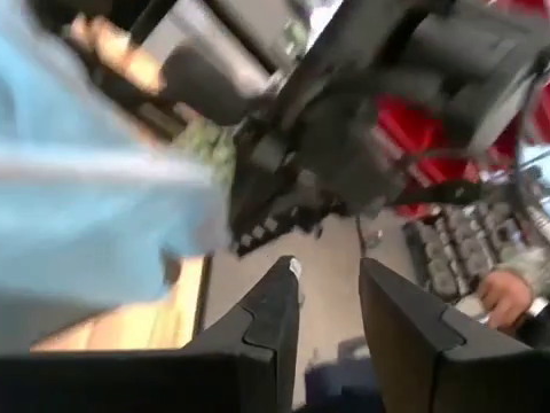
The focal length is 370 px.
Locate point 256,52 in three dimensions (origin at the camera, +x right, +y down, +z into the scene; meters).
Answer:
(-0.044, -0.370, 0.896)

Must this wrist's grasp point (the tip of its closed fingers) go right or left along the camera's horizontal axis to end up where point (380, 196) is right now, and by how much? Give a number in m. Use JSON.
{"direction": "right", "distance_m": 0.048}

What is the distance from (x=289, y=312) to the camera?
76mm

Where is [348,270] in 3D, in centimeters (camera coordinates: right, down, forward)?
(49.7, 42.5, 245.5)

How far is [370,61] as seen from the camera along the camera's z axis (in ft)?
0.759

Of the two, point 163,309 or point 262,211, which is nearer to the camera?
point 262,211

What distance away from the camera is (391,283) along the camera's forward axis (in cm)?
8.3

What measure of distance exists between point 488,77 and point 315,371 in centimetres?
106.7

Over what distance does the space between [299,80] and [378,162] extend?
0.076m

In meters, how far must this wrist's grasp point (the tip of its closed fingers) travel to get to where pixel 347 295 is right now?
2.291

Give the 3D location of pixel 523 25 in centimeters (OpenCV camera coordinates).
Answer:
(14.1, -10.3, 20.2)

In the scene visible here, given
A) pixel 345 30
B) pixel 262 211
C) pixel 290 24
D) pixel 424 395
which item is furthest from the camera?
pixel 290 24

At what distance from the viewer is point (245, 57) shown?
91.0 centimetres

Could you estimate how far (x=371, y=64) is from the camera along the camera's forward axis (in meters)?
0.232

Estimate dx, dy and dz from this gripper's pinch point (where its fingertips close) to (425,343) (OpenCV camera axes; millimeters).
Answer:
(8, 3, -48)

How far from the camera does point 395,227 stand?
337.2 centimetres

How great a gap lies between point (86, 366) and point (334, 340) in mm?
2104

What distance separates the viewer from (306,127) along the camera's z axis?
0.777ft

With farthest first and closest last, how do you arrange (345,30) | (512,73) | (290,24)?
(290,24)
(345,30)
(512,73)

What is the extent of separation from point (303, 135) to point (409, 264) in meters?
3.277

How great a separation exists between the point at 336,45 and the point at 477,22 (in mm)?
83

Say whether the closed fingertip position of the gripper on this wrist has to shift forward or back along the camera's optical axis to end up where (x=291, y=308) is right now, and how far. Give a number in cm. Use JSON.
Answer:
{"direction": "back", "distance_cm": 3.1}

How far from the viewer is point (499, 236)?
2.989m

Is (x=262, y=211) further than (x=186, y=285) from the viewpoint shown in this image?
No

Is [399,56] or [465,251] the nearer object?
[399,56]

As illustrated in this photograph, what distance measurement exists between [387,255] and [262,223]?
284.5cm

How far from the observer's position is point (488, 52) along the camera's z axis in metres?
0.198
